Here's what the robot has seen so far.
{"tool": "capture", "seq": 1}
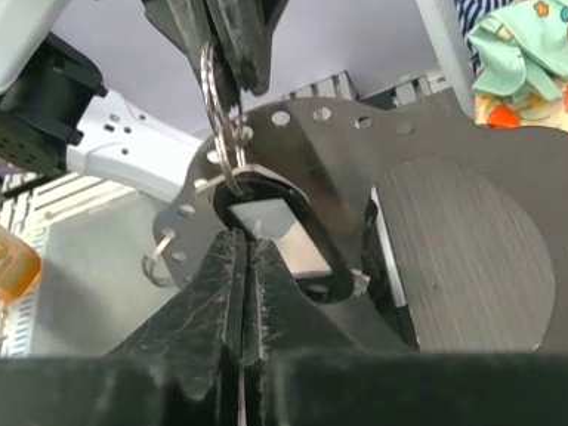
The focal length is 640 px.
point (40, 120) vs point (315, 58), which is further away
point (315, 58)
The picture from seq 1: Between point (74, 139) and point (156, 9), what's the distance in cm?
31.9 centimetres
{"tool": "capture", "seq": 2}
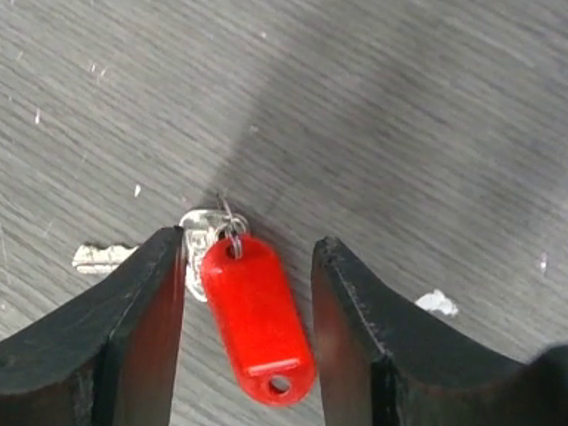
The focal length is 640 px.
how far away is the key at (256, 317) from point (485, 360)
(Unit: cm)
9.1 centimetres
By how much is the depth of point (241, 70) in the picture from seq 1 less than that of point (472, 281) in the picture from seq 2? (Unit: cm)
2.5 centimetres
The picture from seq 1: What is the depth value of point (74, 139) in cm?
48.0 centimetres
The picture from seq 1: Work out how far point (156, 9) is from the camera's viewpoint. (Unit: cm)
18.6 centimetres
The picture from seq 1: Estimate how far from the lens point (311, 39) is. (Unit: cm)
78.6 centimetres
